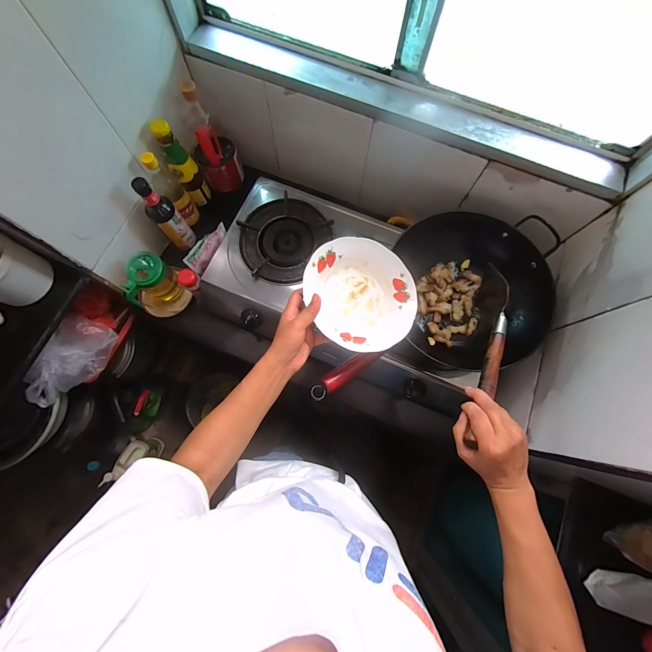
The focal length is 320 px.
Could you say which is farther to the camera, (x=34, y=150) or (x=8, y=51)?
(x=34, y=150)

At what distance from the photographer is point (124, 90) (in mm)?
623

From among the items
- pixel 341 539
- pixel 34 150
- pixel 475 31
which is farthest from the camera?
pixel 475 31

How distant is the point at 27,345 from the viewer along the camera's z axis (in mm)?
699

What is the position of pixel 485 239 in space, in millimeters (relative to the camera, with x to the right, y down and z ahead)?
(360, -196, 713)

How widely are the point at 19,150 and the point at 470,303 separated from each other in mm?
902

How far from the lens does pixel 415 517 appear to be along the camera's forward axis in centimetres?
128.0

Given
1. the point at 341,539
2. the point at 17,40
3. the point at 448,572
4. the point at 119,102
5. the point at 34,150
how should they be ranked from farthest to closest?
the point at 448,572 > the point at 119,102 > the point at 34,150 > the point at 17,40 > the point at 341,539

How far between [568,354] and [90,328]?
1.068 m

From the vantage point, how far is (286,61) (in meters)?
0.685

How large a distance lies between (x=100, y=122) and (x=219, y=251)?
323 mm

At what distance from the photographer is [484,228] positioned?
70.4 centimetres

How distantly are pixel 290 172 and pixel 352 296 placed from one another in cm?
57.7

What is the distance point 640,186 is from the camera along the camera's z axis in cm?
57.1

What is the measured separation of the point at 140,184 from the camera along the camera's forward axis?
2.205 feet

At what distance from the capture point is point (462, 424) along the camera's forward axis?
44.0cm

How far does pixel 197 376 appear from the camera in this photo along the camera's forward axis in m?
1.358

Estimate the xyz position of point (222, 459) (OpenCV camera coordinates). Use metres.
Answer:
(-0.144, 0.185, 0.436)

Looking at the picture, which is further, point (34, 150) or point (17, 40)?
point (34, 150)

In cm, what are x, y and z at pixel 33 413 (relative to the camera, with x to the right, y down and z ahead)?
(-74.2, 22.2, 80.0)

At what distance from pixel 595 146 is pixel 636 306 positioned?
34.4cm

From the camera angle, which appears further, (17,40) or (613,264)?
(613,264)

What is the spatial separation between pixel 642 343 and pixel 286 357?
1.711 feet
